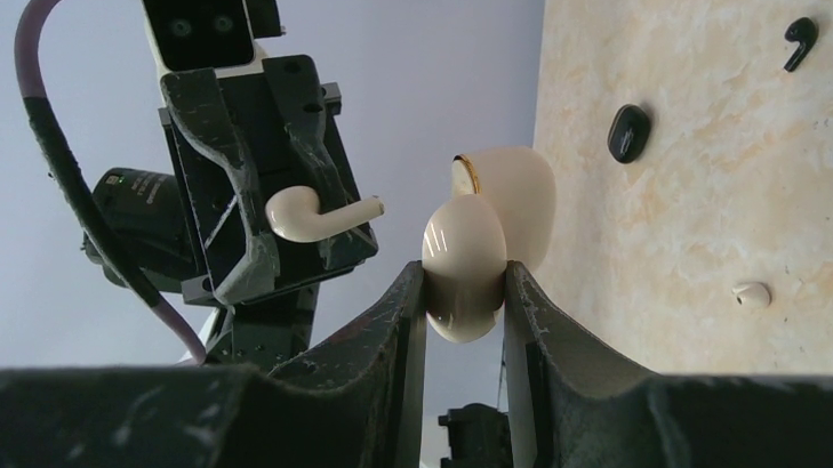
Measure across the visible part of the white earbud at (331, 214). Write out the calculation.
True span ≈ 3.1 cm
Edges: (266, 214), (383, 214)
Apparent span = 383 − 266 = 117 px
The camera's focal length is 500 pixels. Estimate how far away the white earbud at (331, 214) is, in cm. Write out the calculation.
Distance = focal length × true span / apparent span = 500 × 3.1 / 117 = 13.2 cm
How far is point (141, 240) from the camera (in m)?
0.263
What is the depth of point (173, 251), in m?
0.270
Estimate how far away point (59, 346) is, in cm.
72.3
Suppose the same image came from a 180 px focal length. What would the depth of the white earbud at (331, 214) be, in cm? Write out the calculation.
Distance = focal length × true span / apparent span = 180 × 3.1 / 117 = 4.8 cm
